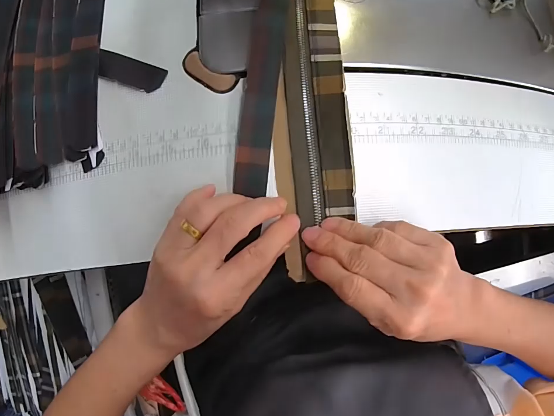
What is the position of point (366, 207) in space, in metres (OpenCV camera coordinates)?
(0.062, -0.001, 0.246)

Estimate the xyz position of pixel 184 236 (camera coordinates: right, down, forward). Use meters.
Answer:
(-0.054, 0.016, 0.208)

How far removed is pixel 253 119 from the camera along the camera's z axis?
23.7cm

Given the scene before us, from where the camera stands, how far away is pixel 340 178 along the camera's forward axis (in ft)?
0.79

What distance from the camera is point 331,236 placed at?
23.0 cm

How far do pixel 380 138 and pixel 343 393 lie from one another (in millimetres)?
179

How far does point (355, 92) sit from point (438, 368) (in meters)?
0.20

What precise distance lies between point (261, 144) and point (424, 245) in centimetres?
12.3

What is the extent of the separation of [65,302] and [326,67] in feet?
1.21

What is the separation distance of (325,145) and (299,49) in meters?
0.07

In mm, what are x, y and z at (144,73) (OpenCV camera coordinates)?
(-95, -100, 237)

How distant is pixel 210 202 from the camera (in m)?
0.21

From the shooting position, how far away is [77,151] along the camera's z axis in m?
0.23

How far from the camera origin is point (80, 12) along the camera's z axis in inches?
8.90

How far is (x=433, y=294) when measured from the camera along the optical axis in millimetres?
184

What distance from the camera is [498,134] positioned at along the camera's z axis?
0.25 meters

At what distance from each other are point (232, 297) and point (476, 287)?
0.550 feet

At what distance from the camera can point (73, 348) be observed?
351mm
